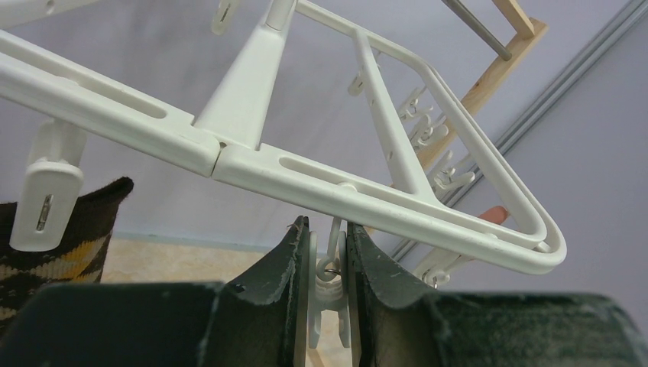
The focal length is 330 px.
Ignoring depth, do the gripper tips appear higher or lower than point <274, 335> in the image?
higher
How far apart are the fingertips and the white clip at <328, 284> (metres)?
roughly 0.032 m
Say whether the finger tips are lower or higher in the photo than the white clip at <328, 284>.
higher
